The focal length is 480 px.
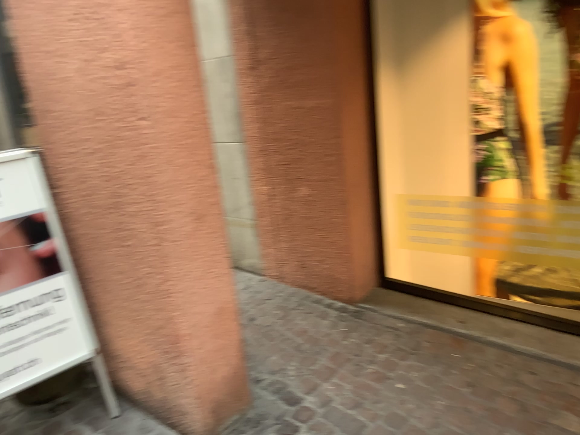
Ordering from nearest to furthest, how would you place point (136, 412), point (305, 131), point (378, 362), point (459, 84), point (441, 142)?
point (136, 412)
point (378, 362)
point (305, 131)
point (459, 84)
point (441, 142)

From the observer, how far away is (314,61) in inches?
97.0

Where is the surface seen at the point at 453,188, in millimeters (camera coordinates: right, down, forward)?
(1133, -200, 3236)

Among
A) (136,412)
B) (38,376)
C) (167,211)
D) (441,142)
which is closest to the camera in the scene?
(167,211)

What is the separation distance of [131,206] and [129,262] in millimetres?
226

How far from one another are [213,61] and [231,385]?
1814 mm

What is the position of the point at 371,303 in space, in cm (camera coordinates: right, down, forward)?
(49, 49, 271)

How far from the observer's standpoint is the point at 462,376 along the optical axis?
2121 mm

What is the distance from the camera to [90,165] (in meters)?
1.68

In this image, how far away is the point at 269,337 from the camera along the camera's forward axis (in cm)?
251

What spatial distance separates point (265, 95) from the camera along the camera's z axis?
8.66 feet

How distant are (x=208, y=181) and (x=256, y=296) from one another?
2.50 ft

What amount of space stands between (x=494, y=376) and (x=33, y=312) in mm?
1942

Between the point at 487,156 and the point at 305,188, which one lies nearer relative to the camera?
the point at 305,188

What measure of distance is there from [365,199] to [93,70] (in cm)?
211

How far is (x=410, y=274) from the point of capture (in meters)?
3.52

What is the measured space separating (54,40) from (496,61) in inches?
92.8

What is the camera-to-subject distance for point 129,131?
1540mm

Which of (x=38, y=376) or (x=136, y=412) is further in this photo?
(x=136, y=412)

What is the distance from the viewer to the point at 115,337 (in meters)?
1.92

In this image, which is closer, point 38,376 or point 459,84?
point 38,376

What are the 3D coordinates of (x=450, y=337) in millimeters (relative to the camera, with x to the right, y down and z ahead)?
(825, 596, 2389)

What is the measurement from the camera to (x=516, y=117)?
2832 mm
